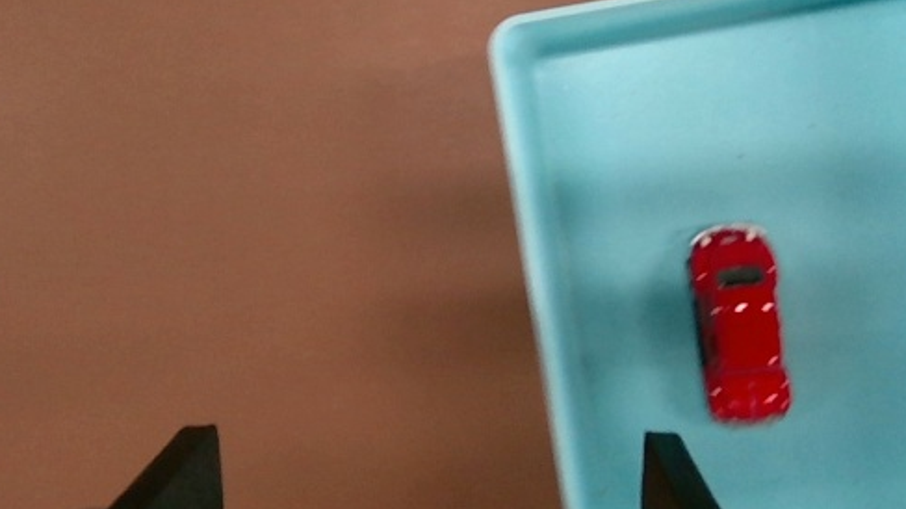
How far apart are the fingertips and the red toy near (730, 268), in mm? 253
is the blue box near (871, 106) left of the jaws No.
How much more forward travel do the fingers need to be level with the blue box near (871, 106), in mm? 232
